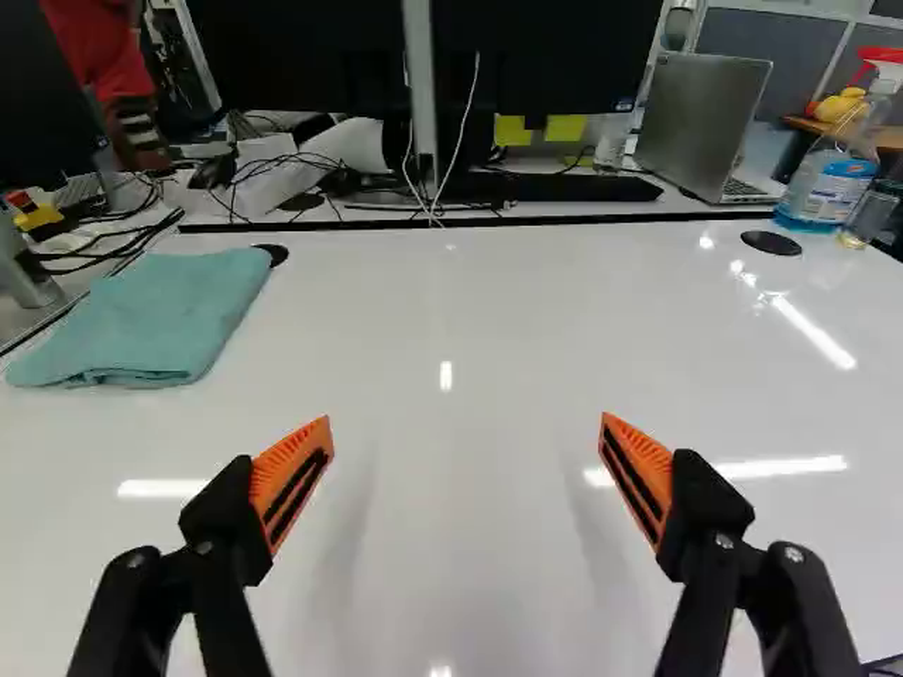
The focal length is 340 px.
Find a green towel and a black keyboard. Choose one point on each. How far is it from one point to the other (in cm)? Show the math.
Green towel: pixel (151, 325), depth ≈ 35.4 cm
Black keyboard: pixel (477, 186), depth ≈ 66.5 cm
Difference in the image plane ≈ 46.7 cm
Depth difference = 66.5 - 35.4 = 31.1 cm
Distance = √(difference in the image plane² + depth difference²) = √(46.7² + 31.1²) = 56.1 cm
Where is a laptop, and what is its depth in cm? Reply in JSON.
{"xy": [703, 95], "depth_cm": 59.5}
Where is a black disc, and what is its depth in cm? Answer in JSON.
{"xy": [764, 240], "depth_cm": 55.5}
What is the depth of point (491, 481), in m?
0.248
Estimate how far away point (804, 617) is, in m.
0.082
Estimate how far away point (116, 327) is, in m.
0.350
